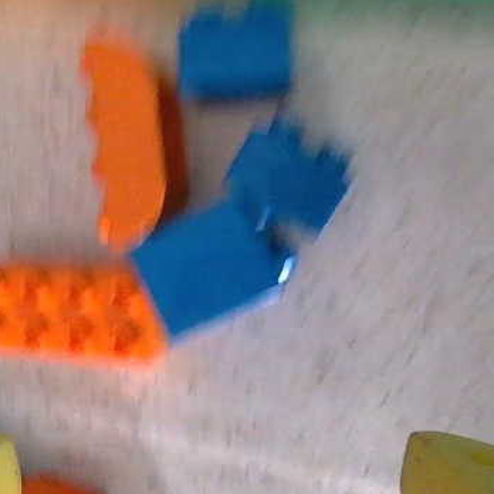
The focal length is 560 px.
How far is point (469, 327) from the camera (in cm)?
17.9
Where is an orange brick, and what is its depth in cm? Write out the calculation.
Position in the image: (71, 313)
Opposite edges: (70, 360), (72, 265)
Size in pixels = sqrt((72 - 70)^2 + (360 - 265)^2) = 95 px
Real size: about 3.2 cm
Depth = focal length * real size / size in pixels = 560 * 3.2 / 95 = 18.9 cm
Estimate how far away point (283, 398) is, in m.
0.194
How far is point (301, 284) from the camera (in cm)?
18.8
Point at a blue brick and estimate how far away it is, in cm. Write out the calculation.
Position in the image: (206, 263)
Opposite edges: (148, 293), (274, 234)
Size in pixels = sqrt((274 - 148)^2 + (293 - 234)^2) = 139 px
Real size: about 4.1 cm
Depth = focal length * real size / size in pixels = 560 * 4.1 / 139 = 16.5 cm
